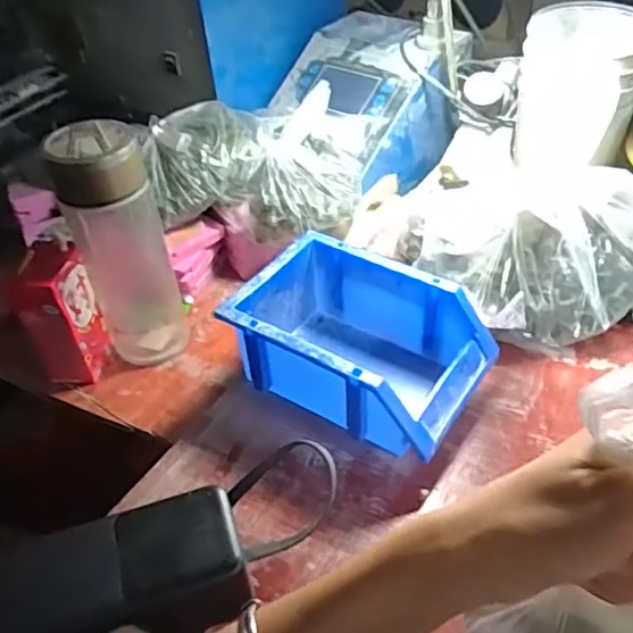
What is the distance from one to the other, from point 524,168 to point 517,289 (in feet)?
0.685

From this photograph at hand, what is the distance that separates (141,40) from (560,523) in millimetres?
683

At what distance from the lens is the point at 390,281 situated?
50.8 centimetres

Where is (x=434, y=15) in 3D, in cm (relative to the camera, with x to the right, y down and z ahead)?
(12.6, -31.8, 69.3)

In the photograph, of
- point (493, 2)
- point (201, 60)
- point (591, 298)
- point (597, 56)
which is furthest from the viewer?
point (493, 2)

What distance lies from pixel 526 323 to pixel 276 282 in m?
0.204

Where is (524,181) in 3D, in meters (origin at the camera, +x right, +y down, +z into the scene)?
(0.212, -0.137, 0.653)

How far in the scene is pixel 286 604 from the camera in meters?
0.246

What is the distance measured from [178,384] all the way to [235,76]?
34.3cm

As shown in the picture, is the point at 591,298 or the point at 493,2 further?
the point at 493,2

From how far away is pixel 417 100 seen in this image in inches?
27.66

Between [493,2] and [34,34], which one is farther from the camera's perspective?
[493,2]

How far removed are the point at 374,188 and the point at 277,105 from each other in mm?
163

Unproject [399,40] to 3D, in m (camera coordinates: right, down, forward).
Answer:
(0.094, -0.307, 0.733)

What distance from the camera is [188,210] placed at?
2.022 ft

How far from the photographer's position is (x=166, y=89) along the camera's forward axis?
74.8 centimetres

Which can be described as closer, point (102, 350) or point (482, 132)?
point (102, 350)

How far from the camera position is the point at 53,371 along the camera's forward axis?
553mm

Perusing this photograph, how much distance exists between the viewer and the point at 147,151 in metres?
0.616

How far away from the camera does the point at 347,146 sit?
68.4 cm

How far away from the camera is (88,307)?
559 millimetres

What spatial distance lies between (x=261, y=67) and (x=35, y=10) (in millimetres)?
232

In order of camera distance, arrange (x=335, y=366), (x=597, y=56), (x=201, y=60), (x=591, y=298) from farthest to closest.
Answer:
(x=201, y=60) > (x=597, y=56) > (x=591, y=298) > (x=335, y=366)
